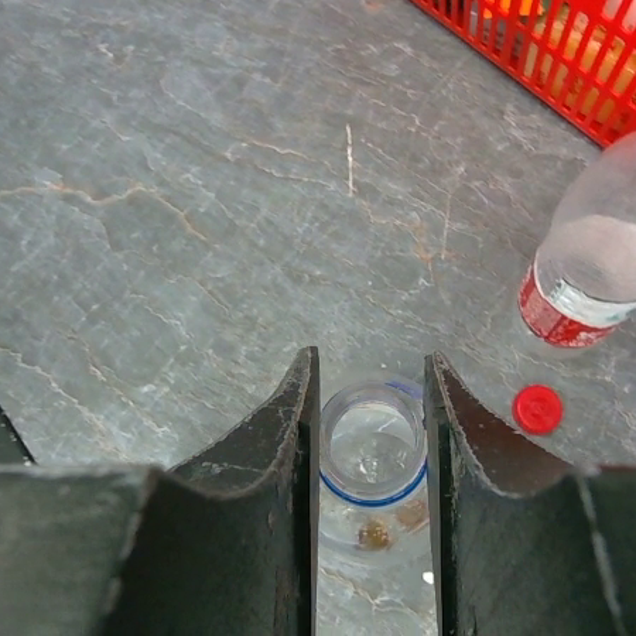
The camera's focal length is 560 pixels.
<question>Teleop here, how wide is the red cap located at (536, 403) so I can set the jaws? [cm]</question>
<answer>3.1 cm or so.</answer>
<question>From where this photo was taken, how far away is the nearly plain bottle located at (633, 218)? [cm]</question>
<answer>The depth is 21.9 cm.</answer>
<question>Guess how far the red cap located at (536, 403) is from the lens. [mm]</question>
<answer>It's roughly 362 mm from the lens.</answer>
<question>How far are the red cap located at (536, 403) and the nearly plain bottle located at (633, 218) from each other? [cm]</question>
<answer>They're about 17.5 cm apart.</answer>
